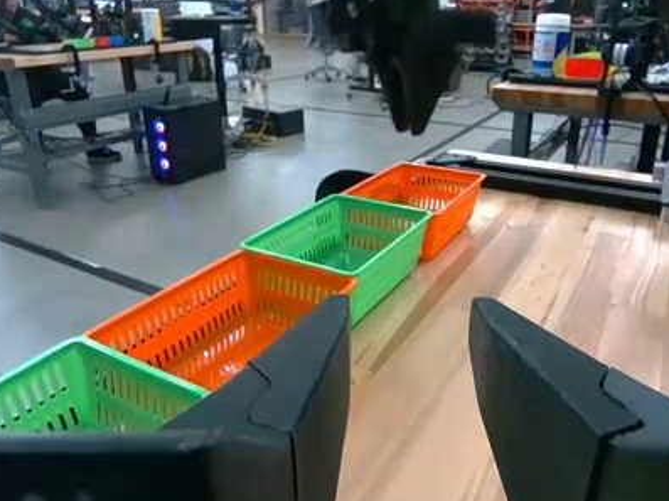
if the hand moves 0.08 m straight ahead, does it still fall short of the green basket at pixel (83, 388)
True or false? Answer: True.
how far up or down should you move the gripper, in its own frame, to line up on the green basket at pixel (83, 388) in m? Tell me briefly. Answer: Looks like 0.141 m down.
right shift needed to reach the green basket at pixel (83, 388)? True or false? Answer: False.
